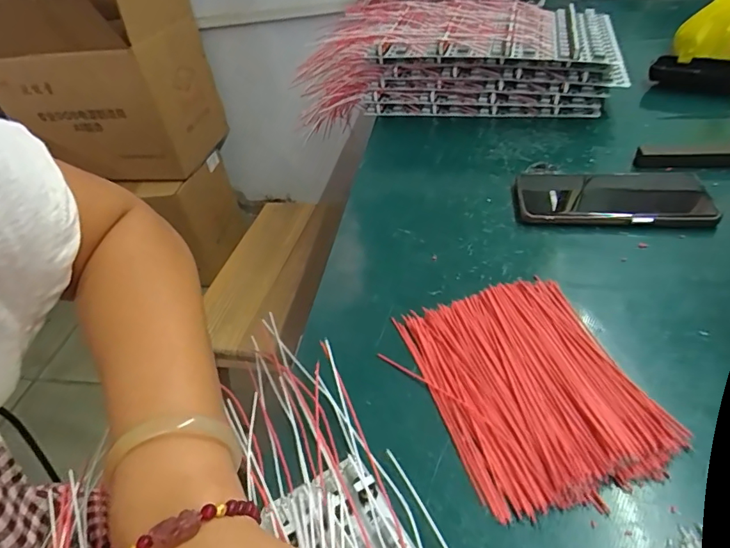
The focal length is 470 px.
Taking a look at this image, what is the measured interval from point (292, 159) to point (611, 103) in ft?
3.791

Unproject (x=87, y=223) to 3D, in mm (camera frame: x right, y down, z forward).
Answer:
(-167, -31, 286)

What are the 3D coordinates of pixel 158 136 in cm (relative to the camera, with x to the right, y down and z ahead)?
(-55.0, -36.6, 126.6)

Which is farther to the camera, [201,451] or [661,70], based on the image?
[661,70]

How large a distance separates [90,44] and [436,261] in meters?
1.022

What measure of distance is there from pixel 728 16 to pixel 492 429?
1.960 ft

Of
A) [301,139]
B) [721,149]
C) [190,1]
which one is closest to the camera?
[721,149]

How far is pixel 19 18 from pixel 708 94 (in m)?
1.236

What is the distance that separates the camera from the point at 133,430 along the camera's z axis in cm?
21.8

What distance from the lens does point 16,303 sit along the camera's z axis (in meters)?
0.259

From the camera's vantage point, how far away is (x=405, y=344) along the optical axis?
0.331 m

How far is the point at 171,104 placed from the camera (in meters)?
1.275

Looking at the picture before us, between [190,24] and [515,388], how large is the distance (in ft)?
4.601

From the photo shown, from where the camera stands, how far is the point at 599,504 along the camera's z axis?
24.7 centimetres

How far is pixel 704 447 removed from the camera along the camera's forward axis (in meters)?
0.263

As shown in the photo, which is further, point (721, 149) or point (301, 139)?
point (301, 139)

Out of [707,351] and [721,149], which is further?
[721,149]

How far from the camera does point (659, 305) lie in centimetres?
34.2

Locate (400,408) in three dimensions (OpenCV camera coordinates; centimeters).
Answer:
(2.2, 8.4, 29.8)

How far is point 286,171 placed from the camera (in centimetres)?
159.4

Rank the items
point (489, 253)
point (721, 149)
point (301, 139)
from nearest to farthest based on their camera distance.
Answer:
1. point (489, 253)
2. point (721, 149)
3. point (301, 139)

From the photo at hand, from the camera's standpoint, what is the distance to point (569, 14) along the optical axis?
59.9cm

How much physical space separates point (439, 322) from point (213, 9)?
133.4 cm
